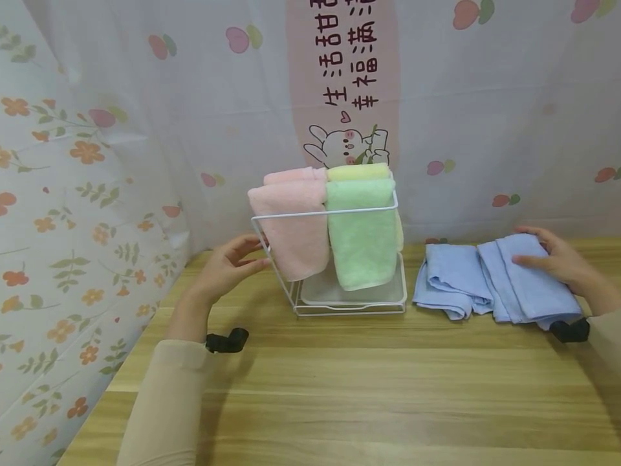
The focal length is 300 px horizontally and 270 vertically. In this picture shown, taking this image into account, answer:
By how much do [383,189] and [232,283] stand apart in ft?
0.836

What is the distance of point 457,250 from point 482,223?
10.4cm

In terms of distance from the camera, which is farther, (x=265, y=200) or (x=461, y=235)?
(x=461, y=235)

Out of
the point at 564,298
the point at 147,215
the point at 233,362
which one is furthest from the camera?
the point at 147,215

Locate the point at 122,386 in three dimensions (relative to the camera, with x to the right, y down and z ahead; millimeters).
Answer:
(-299, 273, 520)

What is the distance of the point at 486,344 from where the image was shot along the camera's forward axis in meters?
0.460

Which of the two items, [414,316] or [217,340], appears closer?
[217,340]

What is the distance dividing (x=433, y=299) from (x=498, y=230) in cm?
25.8

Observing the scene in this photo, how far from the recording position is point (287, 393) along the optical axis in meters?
0.460

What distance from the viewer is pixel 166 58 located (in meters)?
0.470

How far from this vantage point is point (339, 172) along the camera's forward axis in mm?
452

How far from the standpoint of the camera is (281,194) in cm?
42.1

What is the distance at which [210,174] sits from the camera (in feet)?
1.994

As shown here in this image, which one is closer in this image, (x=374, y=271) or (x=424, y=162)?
(x=374, y=271)

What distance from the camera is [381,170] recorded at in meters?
0.434

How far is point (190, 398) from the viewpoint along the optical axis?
1.238 feet

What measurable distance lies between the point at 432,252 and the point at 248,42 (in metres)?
0.481

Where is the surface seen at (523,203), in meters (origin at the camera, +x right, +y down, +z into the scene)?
(0.416, -0.064, 0.556)

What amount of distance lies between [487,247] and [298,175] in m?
0.369

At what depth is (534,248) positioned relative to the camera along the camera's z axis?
47.2cm

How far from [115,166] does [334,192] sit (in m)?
0.381

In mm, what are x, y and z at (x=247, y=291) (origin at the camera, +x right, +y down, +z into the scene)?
(-129, 136, 654)

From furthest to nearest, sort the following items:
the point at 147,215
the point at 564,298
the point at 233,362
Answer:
the point at 147,215, the point at 233,362, the point at 564,298
